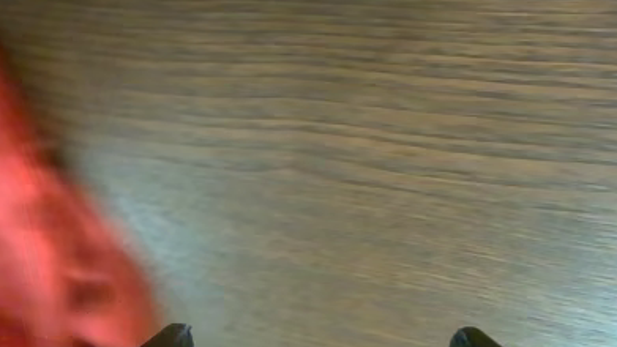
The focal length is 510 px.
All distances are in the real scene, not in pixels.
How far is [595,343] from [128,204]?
169 mm

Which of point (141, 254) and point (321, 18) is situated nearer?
point (321, 18)

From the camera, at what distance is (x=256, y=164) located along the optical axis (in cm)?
17.8

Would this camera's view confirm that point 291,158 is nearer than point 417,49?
No

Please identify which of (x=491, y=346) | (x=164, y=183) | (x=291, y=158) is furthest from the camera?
(x=164, y=183)

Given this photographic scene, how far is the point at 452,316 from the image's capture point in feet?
0.545

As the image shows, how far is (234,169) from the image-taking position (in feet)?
0.595

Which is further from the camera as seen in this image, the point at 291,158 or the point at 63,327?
the point at 63,327

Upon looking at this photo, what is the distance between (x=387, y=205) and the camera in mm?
165

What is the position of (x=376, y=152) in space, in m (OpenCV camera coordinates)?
(0.022, -0.007, 0.162)

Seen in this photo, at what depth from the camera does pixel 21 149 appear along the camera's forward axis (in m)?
0.202

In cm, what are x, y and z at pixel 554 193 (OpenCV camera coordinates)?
(7.1, 0.6, 14.6)

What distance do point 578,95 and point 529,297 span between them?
0.204 ft

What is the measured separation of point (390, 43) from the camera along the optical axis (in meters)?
0.152

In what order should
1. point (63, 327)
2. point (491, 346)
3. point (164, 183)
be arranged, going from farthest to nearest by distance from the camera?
point (63, 327) > point (164, 183) > point (491, 346)

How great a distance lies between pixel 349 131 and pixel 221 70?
0.049 m

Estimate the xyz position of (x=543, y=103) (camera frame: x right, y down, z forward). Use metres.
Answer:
(0.066, -0.020, 0.141)

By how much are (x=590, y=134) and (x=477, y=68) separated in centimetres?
3.6

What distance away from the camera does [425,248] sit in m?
0.163

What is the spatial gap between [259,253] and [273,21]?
0.265 feet

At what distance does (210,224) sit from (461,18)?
0.366 feet

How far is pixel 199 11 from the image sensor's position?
17.1cm

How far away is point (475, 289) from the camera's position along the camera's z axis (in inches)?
6.34
